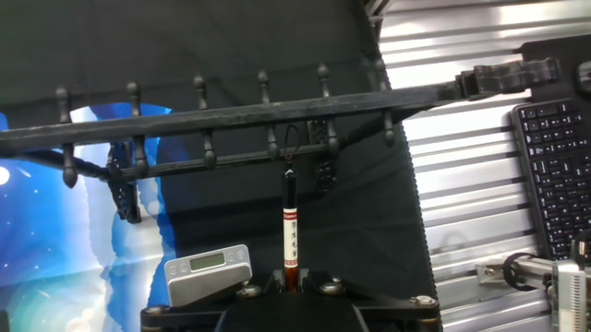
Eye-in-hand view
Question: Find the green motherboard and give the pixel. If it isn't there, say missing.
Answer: missing

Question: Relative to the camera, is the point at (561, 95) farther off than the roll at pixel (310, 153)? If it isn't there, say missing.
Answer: missing

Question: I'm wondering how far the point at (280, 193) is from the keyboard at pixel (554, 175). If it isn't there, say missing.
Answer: Approximately 40.7 centimeters

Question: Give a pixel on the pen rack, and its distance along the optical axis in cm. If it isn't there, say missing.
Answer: (231, 117), 22.6 centimeters

